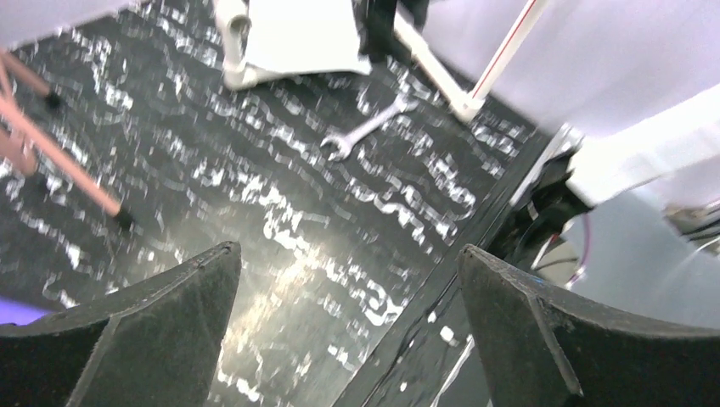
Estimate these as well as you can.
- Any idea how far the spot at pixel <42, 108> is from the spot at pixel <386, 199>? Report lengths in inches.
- roughly 20.3 in
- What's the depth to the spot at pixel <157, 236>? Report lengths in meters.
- roughly 0.466 m
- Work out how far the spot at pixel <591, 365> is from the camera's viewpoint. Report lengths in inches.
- roughly 2.6 in
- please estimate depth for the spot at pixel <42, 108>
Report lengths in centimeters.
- roughly 51.9 cm
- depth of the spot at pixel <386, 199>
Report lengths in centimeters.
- roughly 56.8 cm
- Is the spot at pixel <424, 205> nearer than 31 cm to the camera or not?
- no
